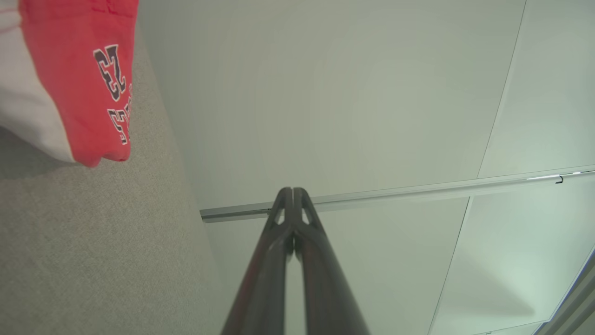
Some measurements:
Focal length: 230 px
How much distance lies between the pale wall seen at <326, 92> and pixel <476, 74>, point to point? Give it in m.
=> about 0.459 meters
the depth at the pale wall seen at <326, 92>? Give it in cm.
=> about 64.0 centimeters
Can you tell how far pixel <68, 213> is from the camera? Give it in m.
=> about 0.163 meters
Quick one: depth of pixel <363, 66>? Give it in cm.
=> about 62.0 centimeters
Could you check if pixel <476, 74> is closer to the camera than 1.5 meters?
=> yep
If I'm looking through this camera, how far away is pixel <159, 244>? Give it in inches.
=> about 10.8 inches
